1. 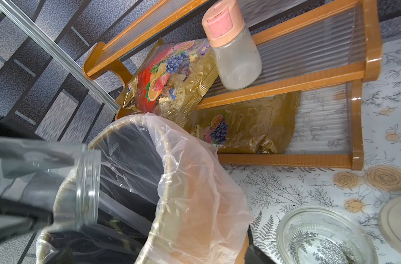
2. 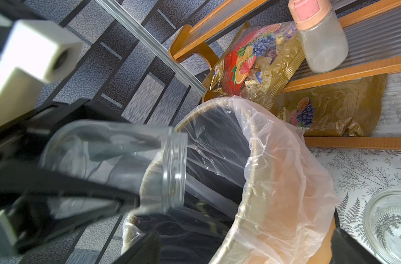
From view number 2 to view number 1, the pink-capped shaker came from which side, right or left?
right

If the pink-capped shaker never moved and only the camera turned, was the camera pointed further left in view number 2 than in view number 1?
yes

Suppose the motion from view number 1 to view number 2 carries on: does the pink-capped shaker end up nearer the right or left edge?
right

